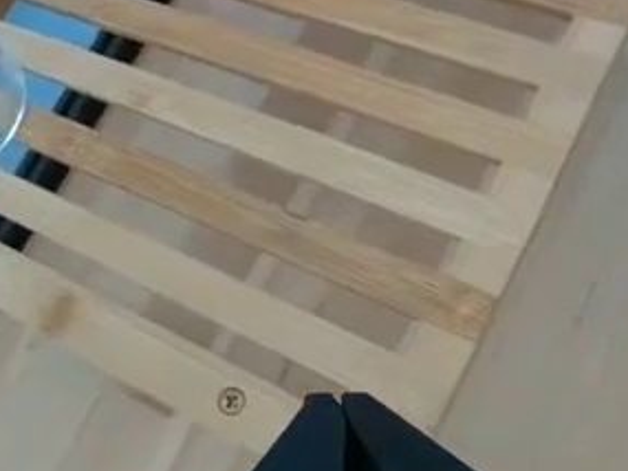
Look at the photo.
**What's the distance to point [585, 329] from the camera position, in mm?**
The camera is 360 mm from point [585, 329].

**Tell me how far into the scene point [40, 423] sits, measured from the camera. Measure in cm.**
Roughly 39.6 cm from the viewpoint.

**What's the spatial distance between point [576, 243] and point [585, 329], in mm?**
Roughly 46 mm in a straight line.

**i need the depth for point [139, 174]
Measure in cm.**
Maybe 24.3 cm.

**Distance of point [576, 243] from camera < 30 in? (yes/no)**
Yes

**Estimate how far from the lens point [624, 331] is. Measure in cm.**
Estimated at 35.6 cm.

